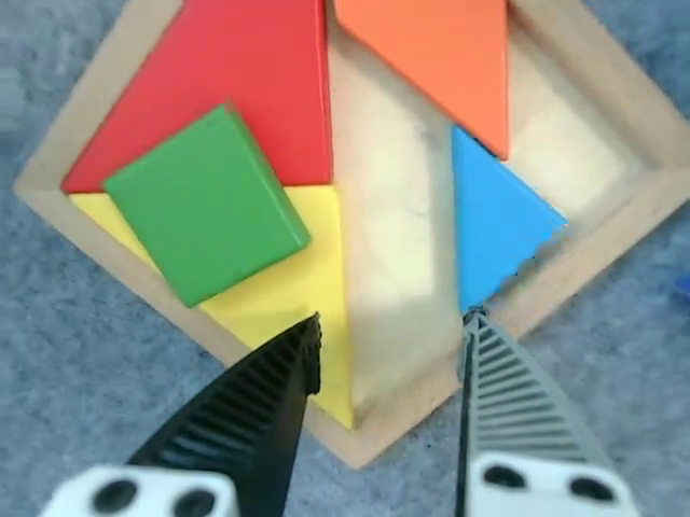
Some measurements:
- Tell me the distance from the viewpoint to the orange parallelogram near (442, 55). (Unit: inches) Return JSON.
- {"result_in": 4.0}
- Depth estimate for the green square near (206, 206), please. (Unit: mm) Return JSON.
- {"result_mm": 109}
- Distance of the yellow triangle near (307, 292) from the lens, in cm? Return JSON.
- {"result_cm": 12.1}
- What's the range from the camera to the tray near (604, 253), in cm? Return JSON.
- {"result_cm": 11.3}
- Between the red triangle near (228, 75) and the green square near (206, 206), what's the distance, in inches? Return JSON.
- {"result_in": 1.1}
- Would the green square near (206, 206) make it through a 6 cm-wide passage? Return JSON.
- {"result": true}
